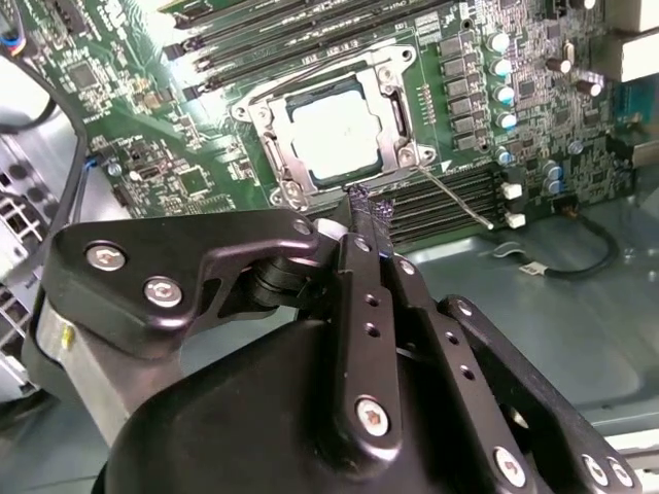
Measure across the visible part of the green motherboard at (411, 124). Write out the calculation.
Actual span ≈ 29.8 cm
Edge pixels: (85, 124), (613, 124)
Span in the image = 613 - 85 = 528 px
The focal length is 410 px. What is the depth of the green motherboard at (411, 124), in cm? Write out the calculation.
Depth = focal length * actual span / span in the image = 410 * 29.8 / 528 = 23.1 cm
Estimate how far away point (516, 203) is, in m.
0.231
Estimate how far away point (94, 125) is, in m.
0.233
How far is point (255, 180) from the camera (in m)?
0.248
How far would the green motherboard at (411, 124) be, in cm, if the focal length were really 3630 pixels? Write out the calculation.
Depth = focal length * actual span / span in the image = 3630 * 29.8 / 528 = 204.9 cm
